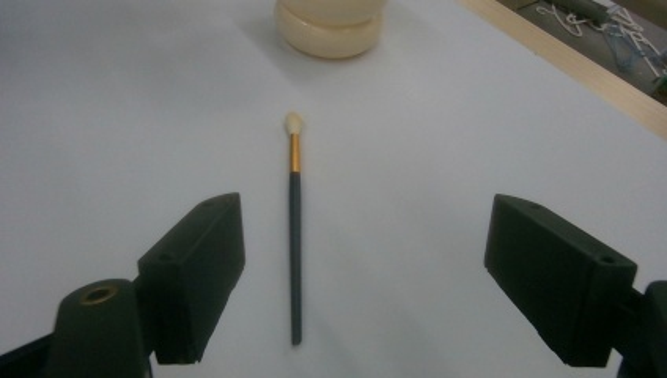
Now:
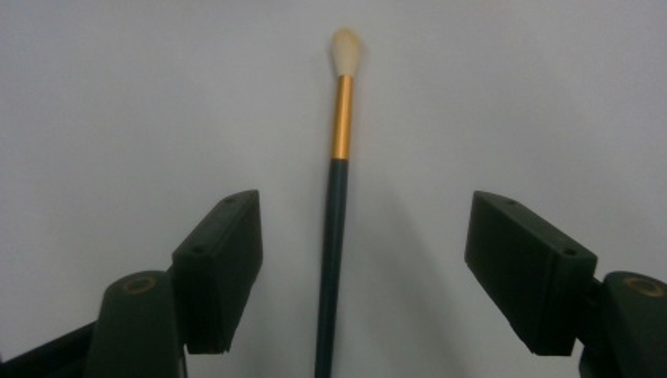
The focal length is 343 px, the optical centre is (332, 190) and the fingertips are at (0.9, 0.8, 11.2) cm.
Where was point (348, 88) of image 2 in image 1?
[296, 140]
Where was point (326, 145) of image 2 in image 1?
[285, 169]
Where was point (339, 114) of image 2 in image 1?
[292, 151]
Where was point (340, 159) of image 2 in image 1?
[296, 173]
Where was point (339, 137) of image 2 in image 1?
[293, 162]
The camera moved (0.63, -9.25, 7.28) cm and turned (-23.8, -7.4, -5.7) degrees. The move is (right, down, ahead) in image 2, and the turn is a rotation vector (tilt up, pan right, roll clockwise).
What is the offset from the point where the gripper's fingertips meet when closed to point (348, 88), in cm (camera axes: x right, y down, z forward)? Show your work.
Match in image 1: (296, 140)
Lens distortion: small
Without the rotation = (296, 140) rotated by (23.8, 7.4, 5.7) degrees = (353, -26)
Parallax in y = -26 - 88 = -114 px
Pixels from centre = -26 - 190 = -216 px
Depth = (focal length * move down - pixels from centre * move ahead) / parallax = (343 * (-9.25) - (-216) * 7.28) / (-114) = (-3172.75 - (-1572.48)) / (-114) = -1600.27 / (-114) = 14.0 cm
Right of the camera = (x - centre x) * depth / focal length = (348 - 332) * 14.0 / 343 = 0.7 cm
Down from the camera = (y - centre y) * depth / focal length = (88 - 190) * 14.0 / 343 = -4.2 cm
From the fingertips = (right, down, depth) - fingertips = (0.7, -4.2, 14.0) - (0.9, 0.8, 11.2) = (-0.2, -5.0, 2.8) cm
Between the fingers? no
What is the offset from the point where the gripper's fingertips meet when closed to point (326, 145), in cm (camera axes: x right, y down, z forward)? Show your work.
Match in image 1: (285, 169)
Lens distortion: small
Without the rotation = (285, 169) rotated by (23.8, 7.4, 5.7) degrees = (337, 11)
Parallax in y = 11 - 145 = -134 px
Pixels from centre = 11 - 190 = -179 px
Depth = (focal length * move down - pixels from centre * move ahead) / parallax = (343 * (-9.25) - (-179) * 7.28) / (-134) = (-3172.75 - (-1303.12)) / (-134) = -1869.63 / (-134) = 14.0 cm
Right of the camera = (x - centre x) * depth / focal length = (326 - 332) * 14.0 / 343 = -0.2 cm
Down from the camera = (y - centre y) * depth / focal length = (145 - 190) * 14.0 / 343 = -1.8 cm
From the fingertips = (right, down, depth) - fingertips = (-0.2, -1.8, 14.0) - (0.9, 0.8, 11.2) = (-1.1, -2.6, 2.8) cm
Between the fingers? no
